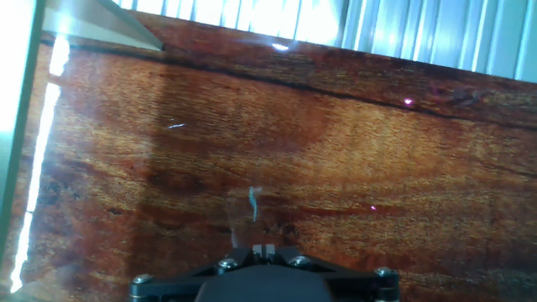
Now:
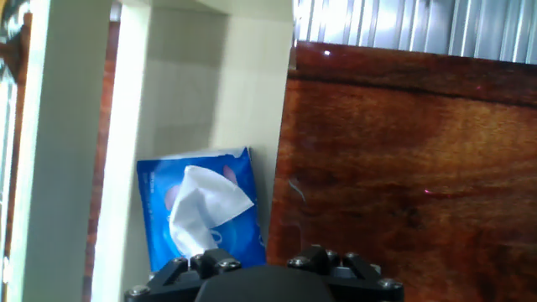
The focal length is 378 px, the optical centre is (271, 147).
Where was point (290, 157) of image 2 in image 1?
[150, 156]
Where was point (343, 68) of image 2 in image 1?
[218, 54]
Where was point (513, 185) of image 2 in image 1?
[405, 204]
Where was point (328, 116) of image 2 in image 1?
[198, 110]
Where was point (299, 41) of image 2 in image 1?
[167, 18]
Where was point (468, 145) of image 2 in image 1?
[357, 154]
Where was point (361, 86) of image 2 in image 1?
[238, 77]
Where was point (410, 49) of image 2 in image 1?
[296, 38]
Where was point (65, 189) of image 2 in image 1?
out of view
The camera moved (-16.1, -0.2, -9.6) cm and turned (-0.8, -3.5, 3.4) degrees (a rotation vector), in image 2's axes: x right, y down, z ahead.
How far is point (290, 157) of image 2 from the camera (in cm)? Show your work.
In image 1: (150, 156)
Lens distortion: small
Without the rotation = (150, 156) rotated by (0.8, 3.5, -3.4) degrees = (176, 157)
Shift in x = 176 - 290 = -114 px
Pixels from centre = 176 - 271 = -95 px
Depth = (focal length × move right - pixels from centre × move ahead) / shift = (378 × (-16.1) - (-95) × (-9.6)) / (-114) = (-6085.8 - 912) / (-114) = -6997.8 / (-114) = 61.4 cm
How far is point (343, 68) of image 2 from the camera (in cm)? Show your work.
In image 1: (218, 54)
Lens distortion: small
Without the rotation = (218, 54) rotated by (0.8, 3.5, -3.4) degrees = (236, 52)
Shift in x = 236 - 343 = -107 px
Pixels from centre = 236 - 271 = -35 px
Depth = (focal length × move right - pixels from centre × move ahead) / shift = (378 × (-16.1) - (-35) × (-9.6)) / (-107) = (-6085.8 - 336) / (-107) = -6421.8 / (-107) = 60.0 cm
